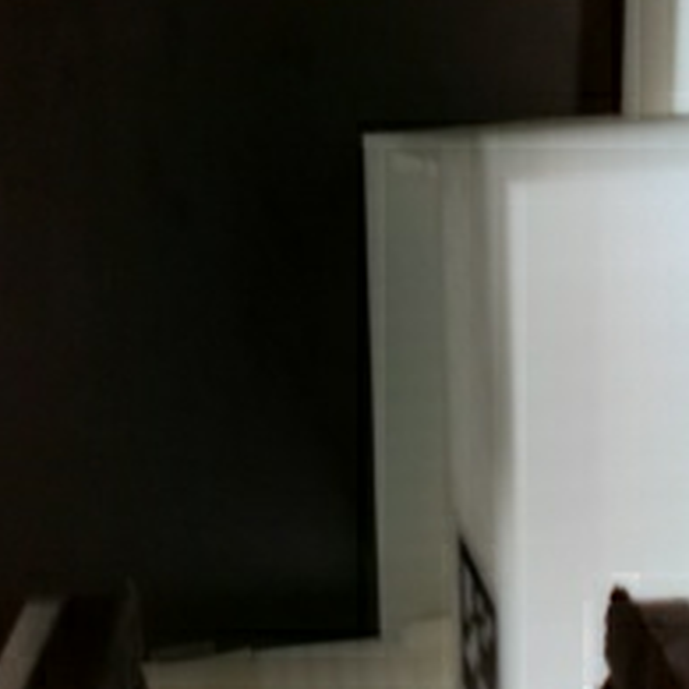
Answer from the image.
Query: Under 40 cm from the camera, point (118, 531)? (Y/N)
Result: Y
Query: What's the z-distance of point (128, 210) from the camera (centimetres)?
Result: 19.9
Query: Where along the depth axis is point (429, 256), counting from the camera (centimetres)?
Result: 21.5
Query: please estimate depth for point (517, 75)
Give it in centimetres.
Result: 21.3
